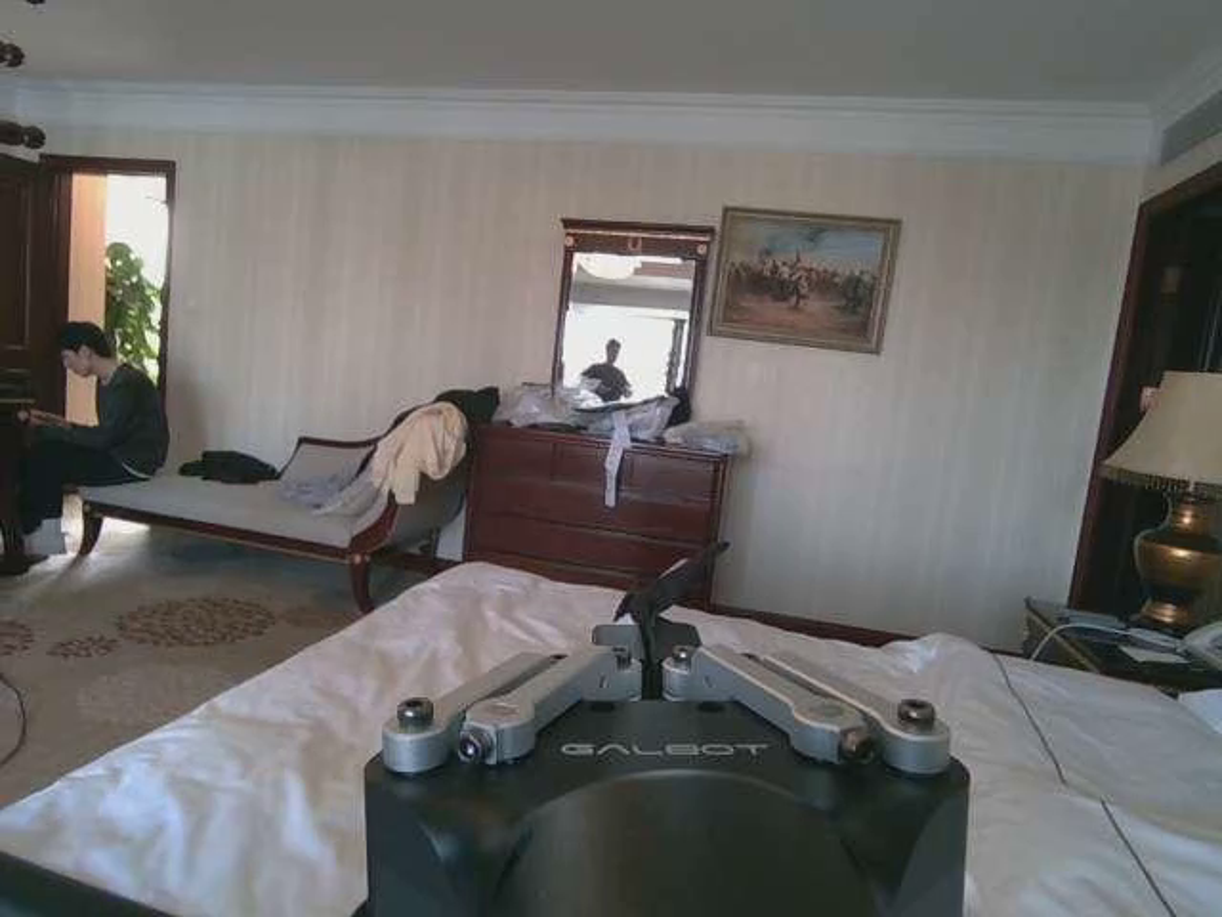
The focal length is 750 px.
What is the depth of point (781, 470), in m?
3.636
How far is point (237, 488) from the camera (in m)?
3.878
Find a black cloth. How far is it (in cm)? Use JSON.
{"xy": [134, 430], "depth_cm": 366.6}
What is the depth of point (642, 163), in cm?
367.0
